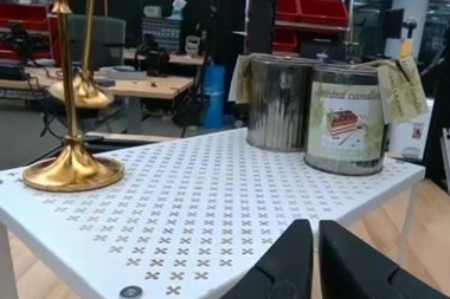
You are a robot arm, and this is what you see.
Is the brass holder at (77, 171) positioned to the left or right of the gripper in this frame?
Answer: left
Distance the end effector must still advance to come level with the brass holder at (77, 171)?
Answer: 15.4 cm
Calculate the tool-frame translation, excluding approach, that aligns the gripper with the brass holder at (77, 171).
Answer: 15.3 cm to the left, 3.4 cm down
